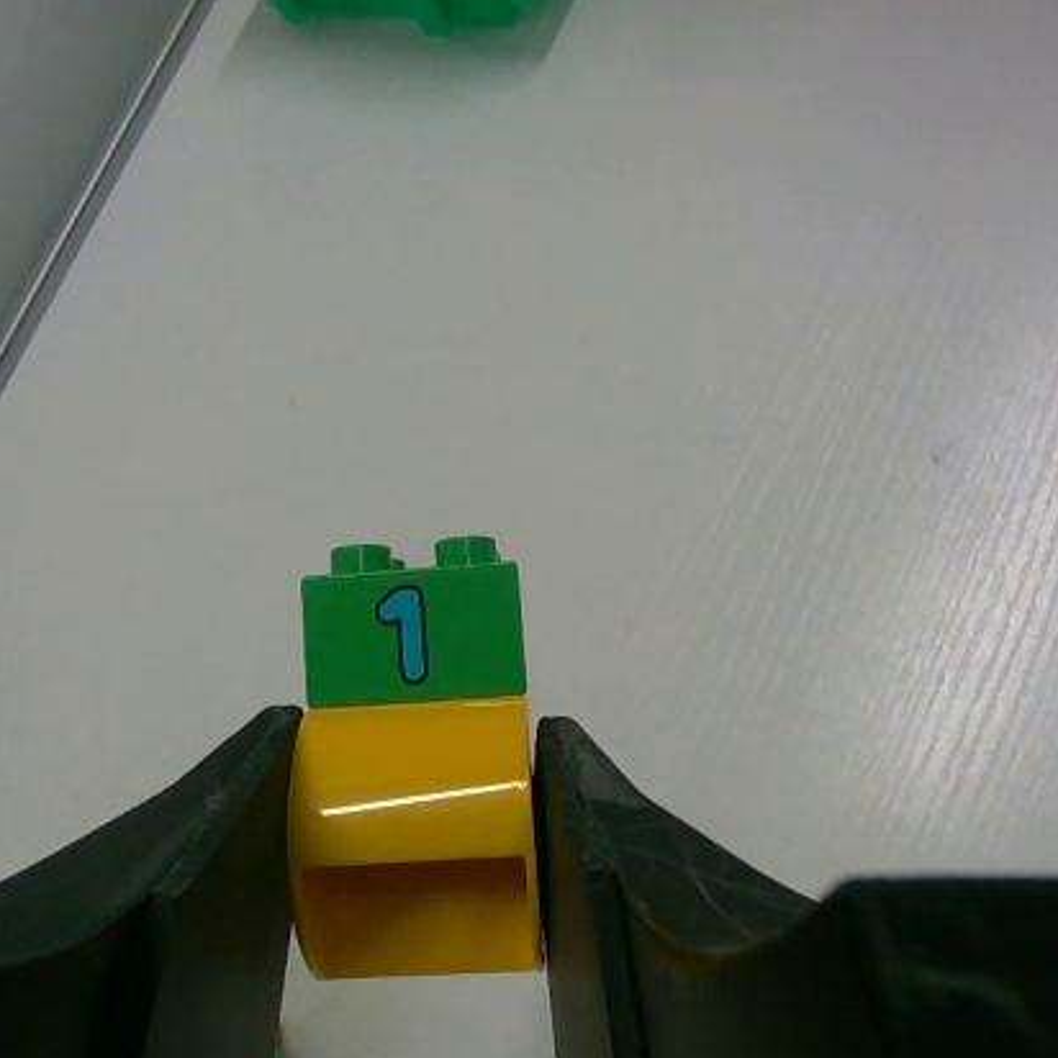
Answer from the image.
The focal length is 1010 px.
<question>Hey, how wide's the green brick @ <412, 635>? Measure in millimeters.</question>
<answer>19 mm.</answer>
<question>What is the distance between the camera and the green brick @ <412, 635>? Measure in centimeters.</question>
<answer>14.5 cm.</answer>
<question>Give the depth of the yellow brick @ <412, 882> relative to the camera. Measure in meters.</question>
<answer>0.132 m.</answer>
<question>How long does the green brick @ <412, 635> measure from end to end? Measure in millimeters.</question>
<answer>31 mm.</answer>
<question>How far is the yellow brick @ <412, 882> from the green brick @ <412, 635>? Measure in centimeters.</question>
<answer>3.5 cm.</answer>
